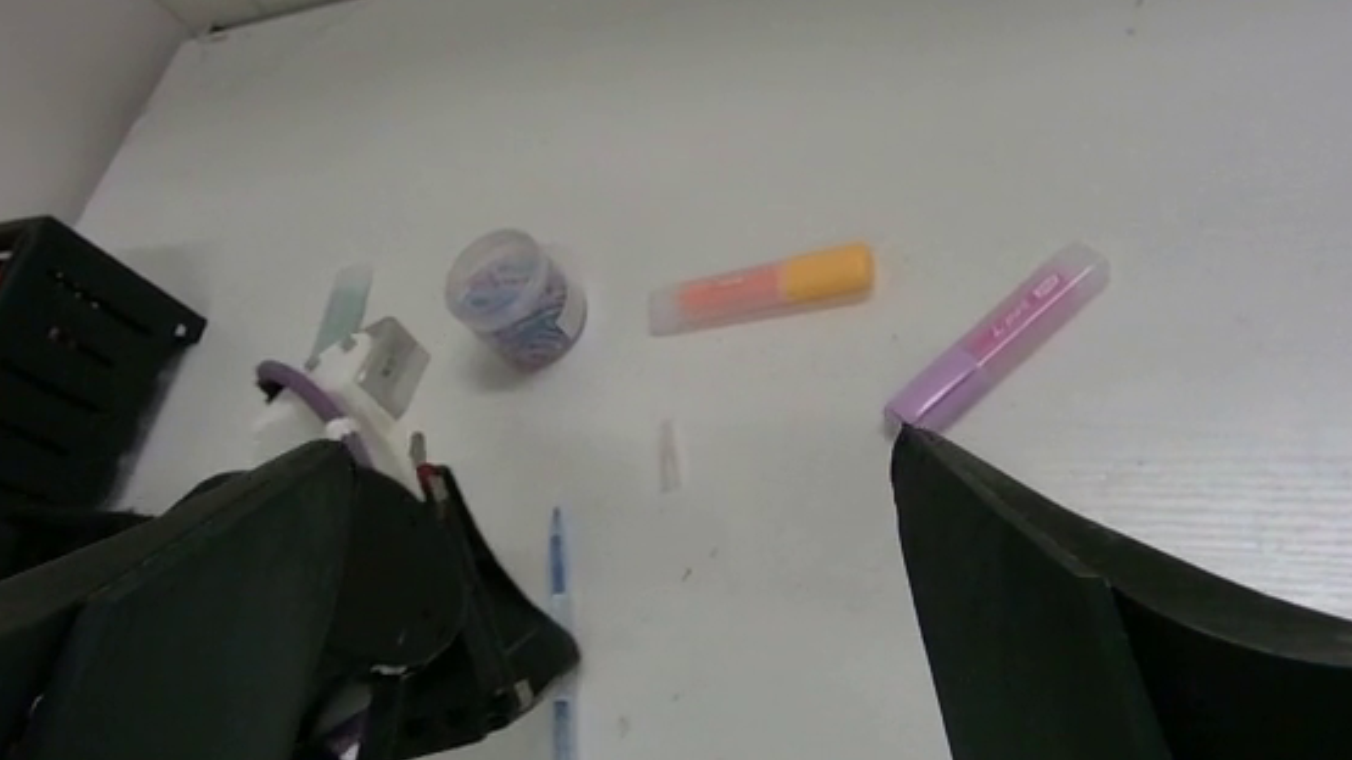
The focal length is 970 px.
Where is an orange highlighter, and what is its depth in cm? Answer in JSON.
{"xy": [831, 276], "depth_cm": 46.2}
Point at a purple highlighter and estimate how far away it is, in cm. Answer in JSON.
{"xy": [1075, 274], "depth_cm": 41.8}
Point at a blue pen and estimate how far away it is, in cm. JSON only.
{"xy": [566, 749], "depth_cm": 41.3}
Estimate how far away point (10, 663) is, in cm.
7.1
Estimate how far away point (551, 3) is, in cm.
70.5
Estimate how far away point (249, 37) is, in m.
0.879
